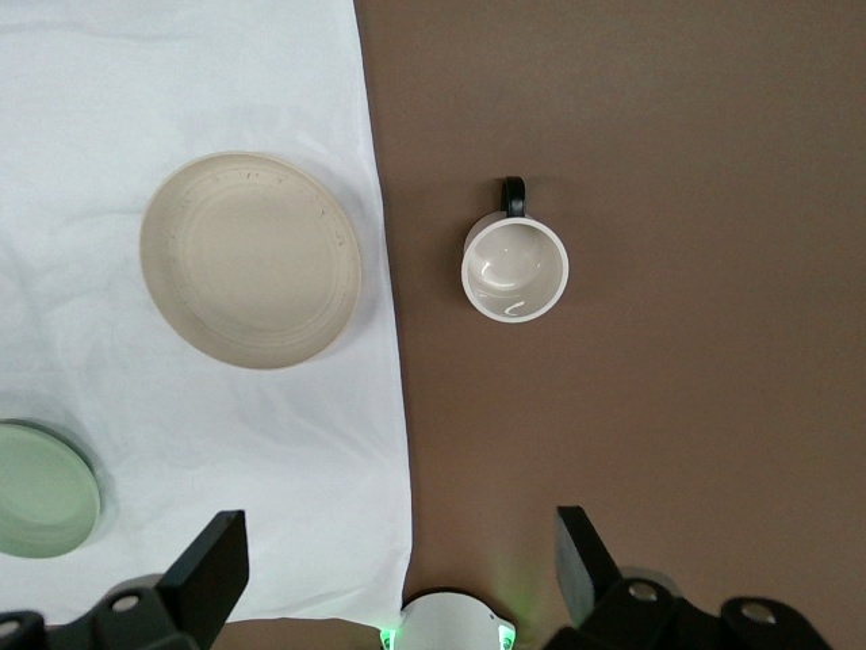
<question>Not the length, the width: how wide is the plate at (251, 256)? (in mm) Just the number.</question>
<answer>223</answer>
<question>What depth would a depth sensor at the camera report for the plate at (251, 256)? (in mm) Just the number.</question>
<answer>544</answer>
